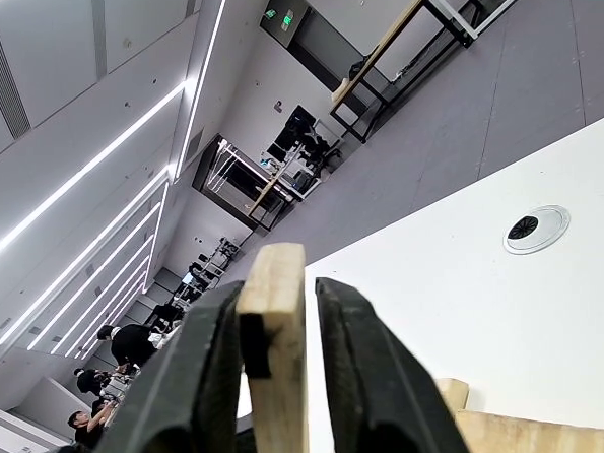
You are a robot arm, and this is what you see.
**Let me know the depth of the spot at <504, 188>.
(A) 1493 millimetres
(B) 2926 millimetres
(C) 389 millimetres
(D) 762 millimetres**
(C)

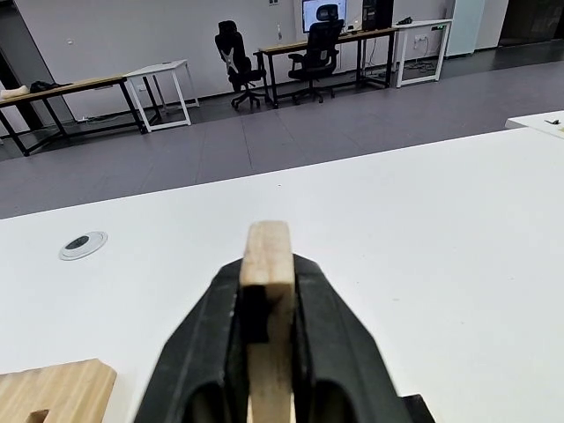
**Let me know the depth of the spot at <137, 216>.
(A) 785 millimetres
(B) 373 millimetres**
(B)

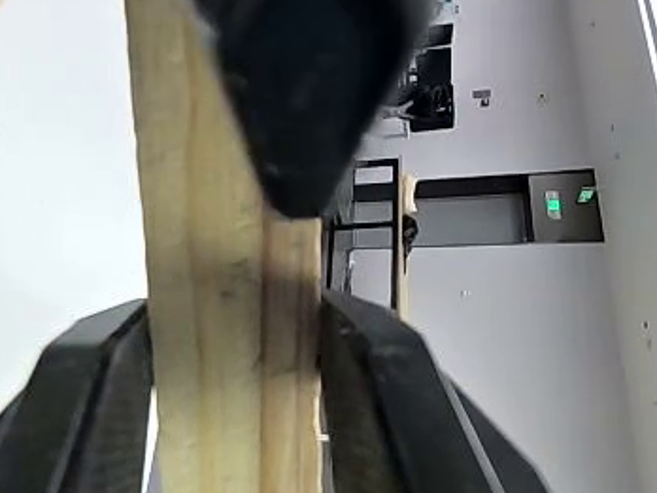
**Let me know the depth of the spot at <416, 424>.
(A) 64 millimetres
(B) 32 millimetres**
(A)

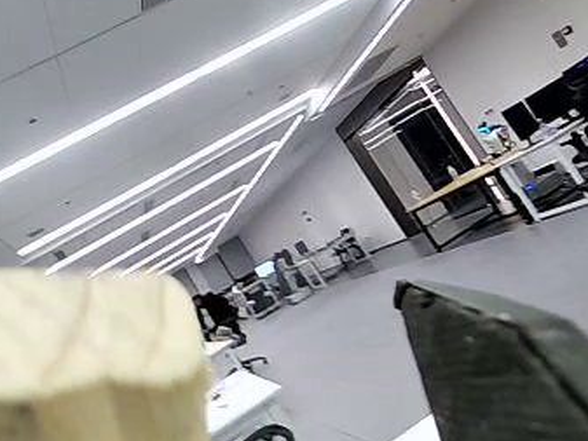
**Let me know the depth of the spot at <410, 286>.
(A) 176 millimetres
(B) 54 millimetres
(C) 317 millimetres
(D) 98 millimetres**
(D)

